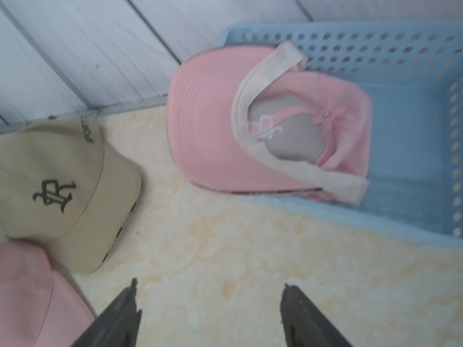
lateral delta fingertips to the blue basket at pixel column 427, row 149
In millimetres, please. 246 mm right
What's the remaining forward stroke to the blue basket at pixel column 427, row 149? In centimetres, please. 16.9 cm
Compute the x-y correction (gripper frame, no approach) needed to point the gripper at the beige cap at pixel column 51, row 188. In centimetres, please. 20.8 cm left, 5.8 cm down
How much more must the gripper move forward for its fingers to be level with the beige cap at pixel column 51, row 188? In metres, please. 0.172 m
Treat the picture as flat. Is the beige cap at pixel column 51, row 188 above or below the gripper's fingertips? above
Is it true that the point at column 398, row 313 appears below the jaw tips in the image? yes
